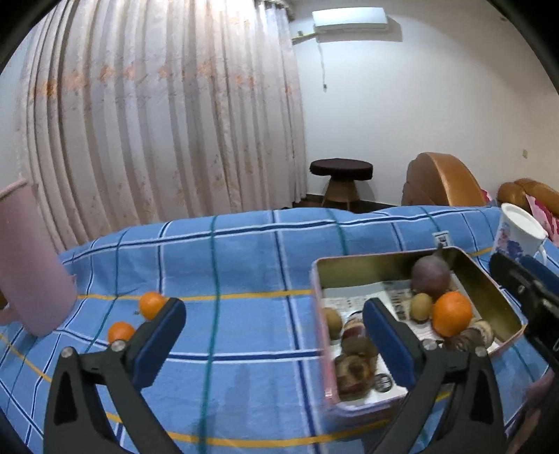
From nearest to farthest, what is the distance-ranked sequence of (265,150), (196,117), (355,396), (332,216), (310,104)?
(355,396) → (332,216) → (196,117) → (265,150) → (310,104)

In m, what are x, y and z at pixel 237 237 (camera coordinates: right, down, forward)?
(-0.044, -0.001, 0.256)

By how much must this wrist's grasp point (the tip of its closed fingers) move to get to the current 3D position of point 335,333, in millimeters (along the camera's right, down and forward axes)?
(55, 48, 37)

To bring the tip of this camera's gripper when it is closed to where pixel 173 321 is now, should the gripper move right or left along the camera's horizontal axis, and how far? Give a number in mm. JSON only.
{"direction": "left", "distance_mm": 48}

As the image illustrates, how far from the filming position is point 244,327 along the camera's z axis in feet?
0.65

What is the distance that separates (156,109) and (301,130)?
66.78 inches

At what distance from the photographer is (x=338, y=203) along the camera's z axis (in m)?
1.96

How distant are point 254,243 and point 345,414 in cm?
20.1

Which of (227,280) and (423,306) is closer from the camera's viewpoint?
(423,306)

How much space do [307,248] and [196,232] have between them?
141mm

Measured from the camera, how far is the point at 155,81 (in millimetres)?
742

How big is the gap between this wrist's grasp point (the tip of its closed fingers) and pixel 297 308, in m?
0.10

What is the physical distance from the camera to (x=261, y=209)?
1.78 meters

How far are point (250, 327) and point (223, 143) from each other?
1316mm

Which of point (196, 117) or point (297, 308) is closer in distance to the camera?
point (297, 308)

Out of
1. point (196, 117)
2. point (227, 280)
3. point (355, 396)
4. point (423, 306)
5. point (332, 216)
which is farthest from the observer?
point (196, 117)

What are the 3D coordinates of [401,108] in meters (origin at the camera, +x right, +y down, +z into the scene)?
(1.349, -1.367, 1.629)

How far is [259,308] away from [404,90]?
249.1cm

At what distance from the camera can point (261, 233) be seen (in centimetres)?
25.6

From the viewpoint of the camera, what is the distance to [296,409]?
0.395ft

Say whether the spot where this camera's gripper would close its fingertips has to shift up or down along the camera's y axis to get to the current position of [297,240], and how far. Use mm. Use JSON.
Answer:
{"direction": "up", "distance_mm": 32}

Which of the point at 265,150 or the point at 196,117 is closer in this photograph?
the point at 196,117

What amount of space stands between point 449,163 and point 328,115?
5.040 ft

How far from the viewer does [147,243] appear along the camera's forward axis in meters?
0.26

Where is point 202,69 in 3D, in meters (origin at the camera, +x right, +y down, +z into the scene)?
(-0.407, -0.972, 0.892)

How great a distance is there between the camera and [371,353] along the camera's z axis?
13.4cm

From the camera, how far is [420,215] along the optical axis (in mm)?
255
